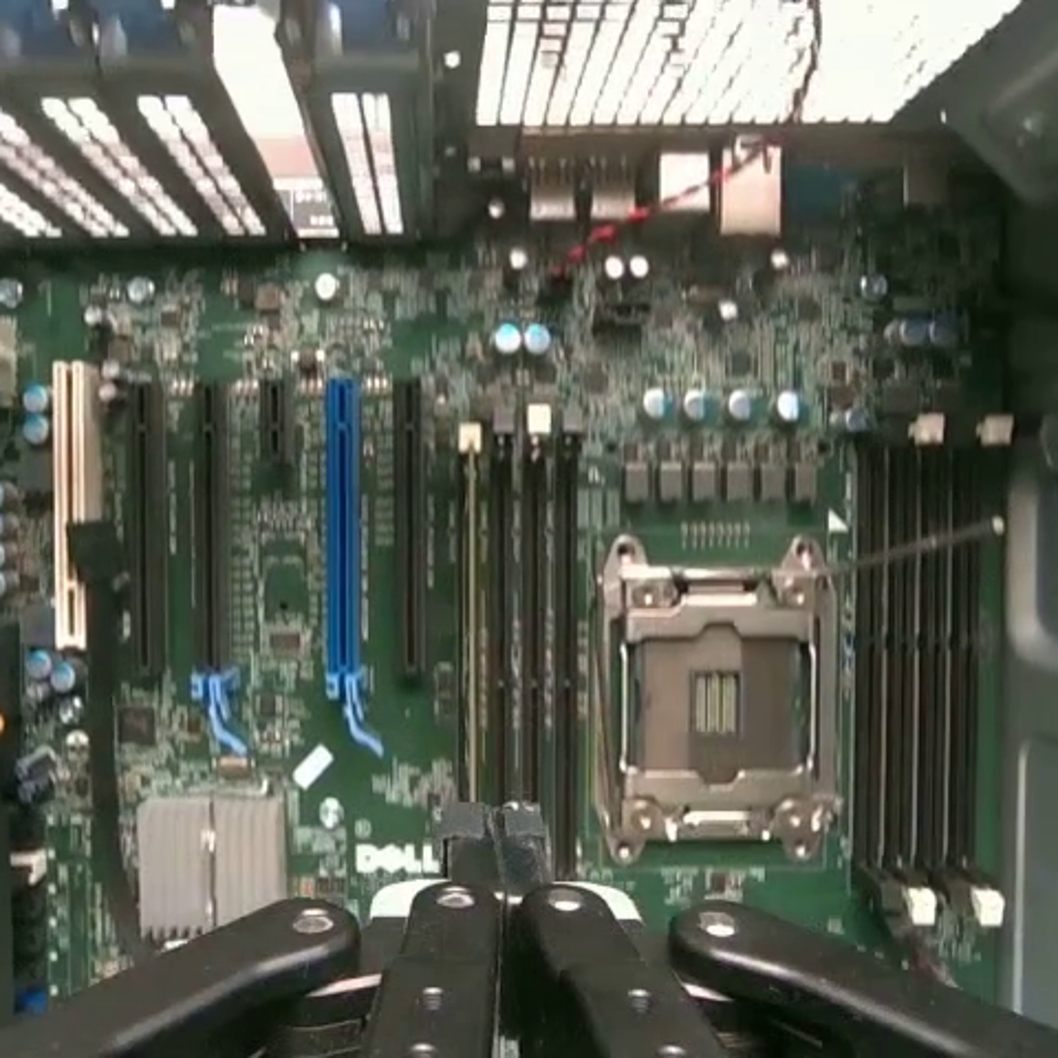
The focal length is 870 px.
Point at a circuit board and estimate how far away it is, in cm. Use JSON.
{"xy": [715, 373], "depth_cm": 27.2}
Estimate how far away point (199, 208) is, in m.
0.24
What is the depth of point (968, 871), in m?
0.27
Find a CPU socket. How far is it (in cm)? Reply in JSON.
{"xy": [715, 673], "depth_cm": 27.1}
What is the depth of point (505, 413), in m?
0.25
